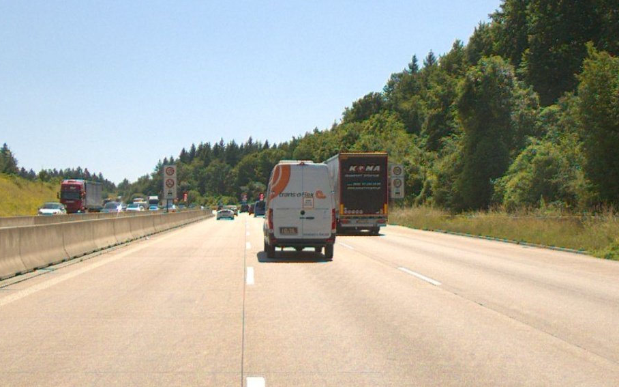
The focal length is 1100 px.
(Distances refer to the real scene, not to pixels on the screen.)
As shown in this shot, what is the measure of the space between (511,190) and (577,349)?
52996mm

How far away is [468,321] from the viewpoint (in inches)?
574

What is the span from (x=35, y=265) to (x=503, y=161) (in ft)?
162

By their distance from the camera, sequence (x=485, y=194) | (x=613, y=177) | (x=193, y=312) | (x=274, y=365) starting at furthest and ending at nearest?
(x=485, y=194), (x=613, y=177), (x=193, y=312), (x=274, y=365)

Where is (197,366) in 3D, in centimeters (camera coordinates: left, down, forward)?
(106, 155, 1032)

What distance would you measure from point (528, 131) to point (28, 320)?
6210 cm

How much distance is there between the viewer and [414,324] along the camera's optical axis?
46.2ft

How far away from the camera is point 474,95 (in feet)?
243

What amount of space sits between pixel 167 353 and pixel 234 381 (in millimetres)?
1893

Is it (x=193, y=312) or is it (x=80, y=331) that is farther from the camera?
(x=193, y=312)

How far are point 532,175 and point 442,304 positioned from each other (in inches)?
1659

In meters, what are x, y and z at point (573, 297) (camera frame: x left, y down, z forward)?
(-4.37, 1.65, 18.24)

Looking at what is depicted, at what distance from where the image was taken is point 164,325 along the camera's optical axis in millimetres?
13877

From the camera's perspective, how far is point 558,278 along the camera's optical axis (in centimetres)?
2301

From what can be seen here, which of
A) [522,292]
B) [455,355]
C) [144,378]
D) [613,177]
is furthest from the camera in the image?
[613,177]

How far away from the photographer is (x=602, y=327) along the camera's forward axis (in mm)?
13856

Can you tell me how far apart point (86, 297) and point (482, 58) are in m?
59.8

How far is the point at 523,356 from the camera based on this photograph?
11.1m

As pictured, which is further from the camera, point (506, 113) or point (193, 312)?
point (506, 113)

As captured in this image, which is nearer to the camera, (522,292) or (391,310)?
(391,310)

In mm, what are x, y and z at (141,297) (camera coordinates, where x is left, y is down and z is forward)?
(2772, 1626, 18122)

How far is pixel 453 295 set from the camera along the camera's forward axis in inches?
733

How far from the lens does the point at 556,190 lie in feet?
184
